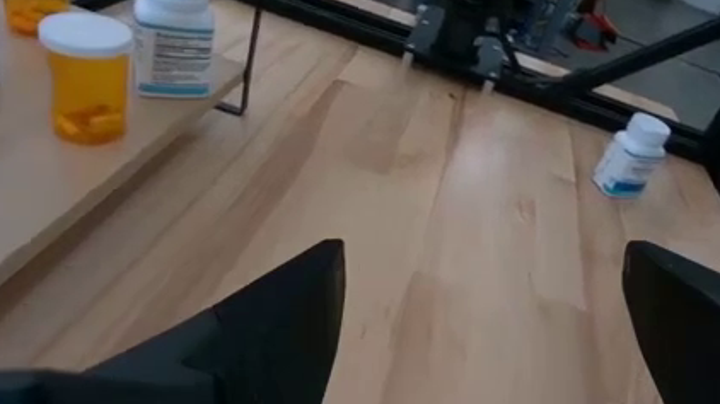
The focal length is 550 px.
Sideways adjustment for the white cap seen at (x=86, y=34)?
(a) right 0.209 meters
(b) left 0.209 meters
b
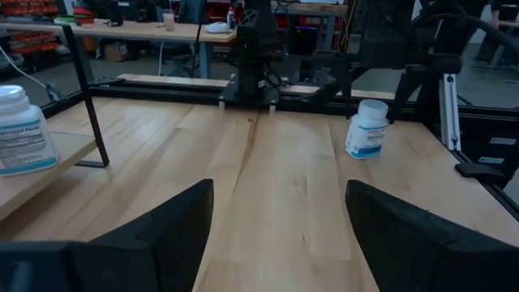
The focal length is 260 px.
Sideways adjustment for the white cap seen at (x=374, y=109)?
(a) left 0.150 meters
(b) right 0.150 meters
b
